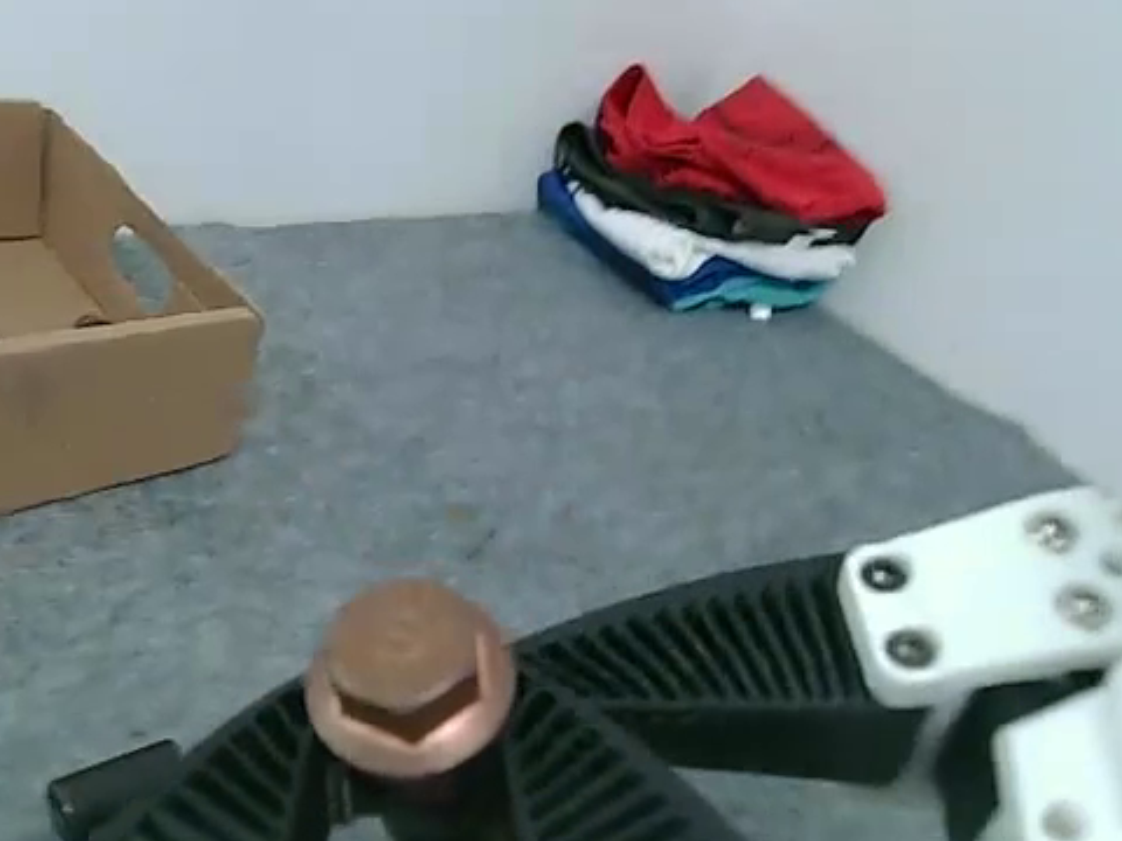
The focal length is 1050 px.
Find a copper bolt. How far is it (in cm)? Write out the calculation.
Location: (412, 664)
Opposite edges: (369, 771), (458, 593)
Apparent size = sqrt((458 - 369)^2 + (771 - 593)^2) = 199 px
True size: about 2.0 cm
Depth = focal length * true size / apparent size = 1050 * 2.0 / 199 = 10.6 cm
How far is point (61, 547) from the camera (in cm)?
36.3
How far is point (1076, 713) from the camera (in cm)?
10.9
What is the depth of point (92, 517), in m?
0.379
